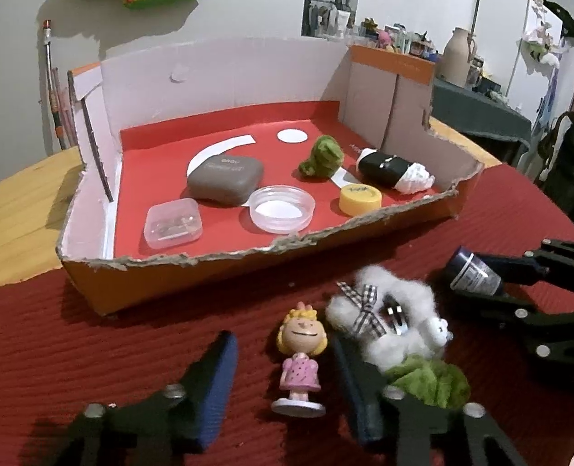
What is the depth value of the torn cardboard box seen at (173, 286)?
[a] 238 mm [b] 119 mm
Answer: b
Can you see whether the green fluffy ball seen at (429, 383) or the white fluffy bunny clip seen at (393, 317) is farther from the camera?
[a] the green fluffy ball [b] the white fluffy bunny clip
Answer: b
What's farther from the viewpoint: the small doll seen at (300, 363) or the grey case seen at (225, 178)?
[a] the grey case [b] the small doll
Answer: a
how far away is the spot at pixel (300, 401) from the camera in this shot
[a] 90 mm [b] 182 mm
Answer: a
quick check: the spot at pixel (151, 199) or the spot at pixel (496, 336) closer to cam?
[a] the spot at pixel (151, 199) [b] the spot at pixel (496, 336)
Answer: b
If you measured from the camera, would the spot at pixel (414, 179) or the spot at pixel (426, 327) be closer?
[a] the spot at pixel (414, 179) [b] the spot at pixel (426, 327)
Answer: b
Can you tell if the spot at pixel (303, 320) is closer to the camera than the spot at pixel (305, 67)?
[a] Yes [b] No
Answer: a
